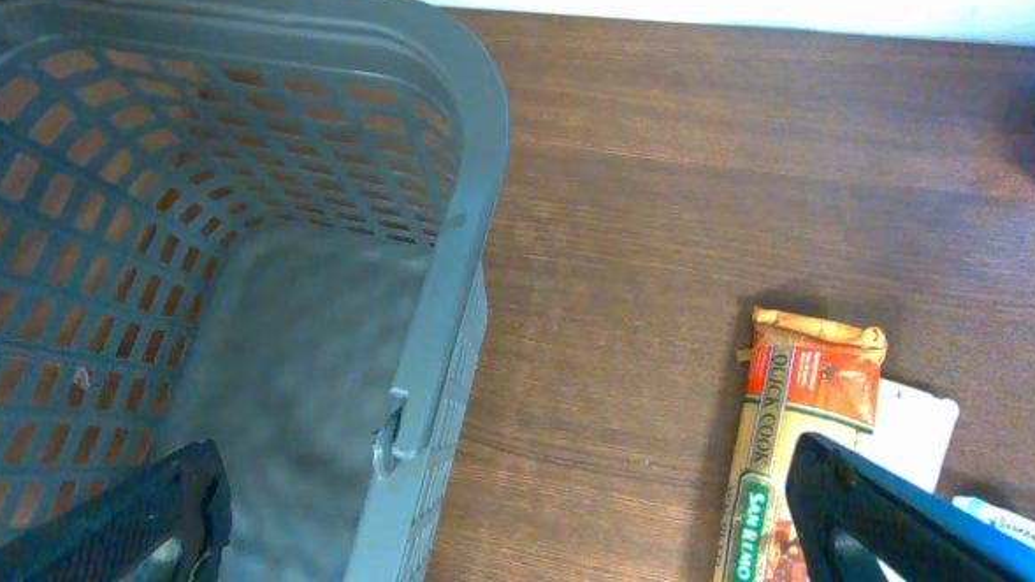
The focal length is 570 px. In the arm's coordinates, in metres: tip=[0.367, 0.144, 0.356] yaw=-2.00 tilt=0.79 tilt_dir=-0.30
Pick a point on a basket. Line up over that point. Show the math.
Basket: pixel (250, 320)
Going straight down, the gripper lands at: (567, 464)
Error right in the image ≈ -0.260 m
Error up in the image ≈ 0.110 m
Image right, in the arm's axes = (cos(yaw), sin(yaw)) = (cos(-2.00), sin(-2.00)) = (-0.416, -0.909)
Image up, in the arm's axes = (-sin(yaw), cos(yaw)) = (0.909, -0.416)
Move = error right · image right + error up · image up = -0.260 · (-0.416, -0.909) + 0.110 · (0.909, -0.416) = (0.208, 0.191) m
Target = tip + move = (0.367, 0.144) + (0.208, 0.191) = (0.575, 0.335) m
Length of the move = √(0.208² + 0.191²) = 0.282 m
Lined up before the move (within 0.02 m)? 0.282 ≥ 0.02, so no
